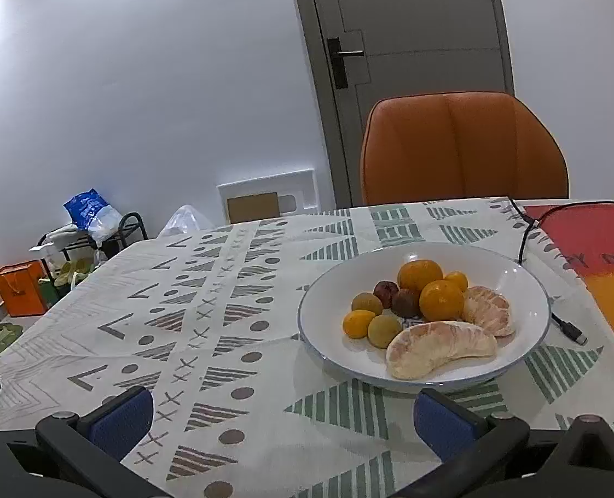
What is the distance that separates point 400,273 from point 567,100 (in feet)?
4.072

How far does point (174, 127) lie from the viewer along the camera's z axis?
1.826 metres

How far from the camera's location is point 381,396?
0.278 meters

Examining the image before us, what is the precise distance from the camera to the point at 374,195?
2.613 feet

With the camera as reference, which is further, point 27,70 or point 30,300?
point 30,300

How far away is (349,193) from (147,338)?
1548mm

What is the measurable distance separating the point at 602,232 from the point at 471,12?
4.812ft

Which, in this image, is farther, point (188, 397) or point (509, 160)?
point (509, 160)

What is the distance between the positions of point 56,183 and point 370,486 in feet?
7.745

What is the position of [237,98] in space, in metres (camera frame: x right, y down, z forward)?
(-0.303, -0.688, 1.751)

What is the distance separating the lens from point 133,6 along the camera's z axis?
1.581 meters

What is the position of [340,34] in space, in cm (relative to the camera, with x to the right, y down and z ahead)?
(15.5, -93.1, 159.1)

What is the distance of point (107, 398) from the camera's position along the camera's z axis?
31.9cm

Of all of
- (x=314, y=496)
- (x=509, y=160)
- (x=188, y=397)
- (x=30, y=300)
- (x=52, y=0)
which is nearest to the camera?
(x=314, y=496)

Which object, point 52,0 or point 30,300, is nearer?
point 52,0

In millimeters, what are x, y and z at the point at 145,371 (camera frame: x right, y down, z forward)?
(-151, 114, 350)

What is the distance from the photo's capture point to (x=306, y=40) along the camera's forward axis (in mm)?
1613

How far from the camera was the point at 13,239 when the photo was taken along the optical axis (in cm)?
215.9

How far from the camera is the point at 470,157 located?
2.801 feet

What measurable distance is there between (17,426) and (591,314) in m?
0.535

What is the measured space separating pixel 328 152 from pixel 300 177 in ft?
0.563

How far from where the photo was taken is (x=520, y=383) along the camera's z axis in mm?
259

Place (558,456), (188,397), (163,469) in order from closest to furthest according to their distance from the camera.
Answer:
1. (558,456)
2. (163,469)
3. (188,397)
